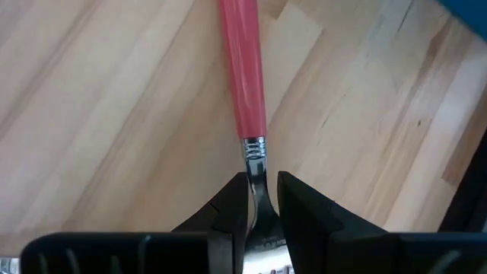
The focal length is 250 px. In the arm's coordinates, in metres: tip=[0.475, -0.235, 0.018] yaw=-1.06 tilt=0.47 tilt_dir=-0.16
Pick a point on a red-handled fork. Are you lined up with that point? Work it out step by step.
Red-handled fork: pixel (245, 76)
Where the gripper would land: (265, 180)
Offset right in the image ≈ -0.010 m
Offset up in the image ≈ 0.045 m
Image right, in the arm's axes = (cos(yaw), sin(yaw)) = (cos(-1.06), sin(-1.06)) = (0.489, -0.872)
Image up, in the arm's axes = (-sin(yaw), cos(yaw)) = (0.872, 0.489)
Move = offset right × image right + offset up × image up = -0.010 × (0.489, -0.872) + 0.045 × (0.872, 0.489) = (0.034, 0.031) m
Target = tip + move = (0.475, -0.235) + (0.034, 0.031) = (0.509, -0.204) m
Distance to move = √(0.034² + 0.031²) = 0.046 m
Lined up (within 0.02 m)? 0.046 ≥ 0.02, so no
